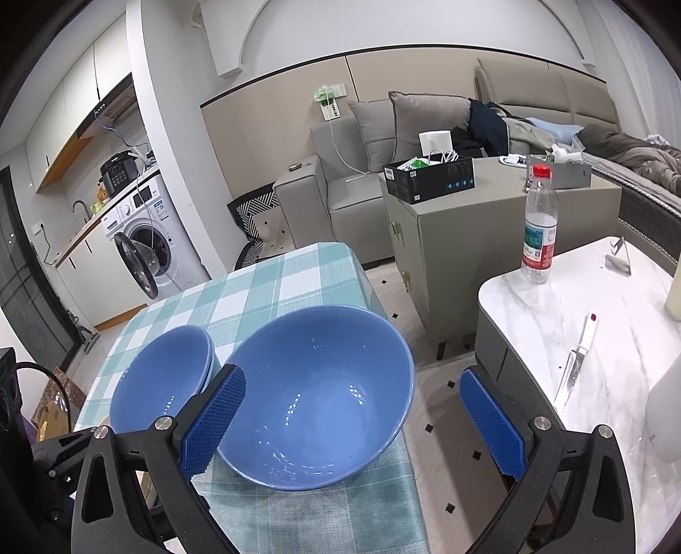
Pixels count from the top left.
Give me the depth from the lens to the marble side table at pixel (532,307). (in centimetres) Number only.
38.5

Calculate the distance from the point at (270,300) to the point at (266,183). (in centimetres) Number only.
152.6

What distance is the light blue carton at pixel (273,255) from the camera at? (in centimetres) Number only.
not in the image

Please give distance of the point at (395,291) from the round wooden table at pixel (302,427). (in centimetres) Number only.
no round wooden table visible

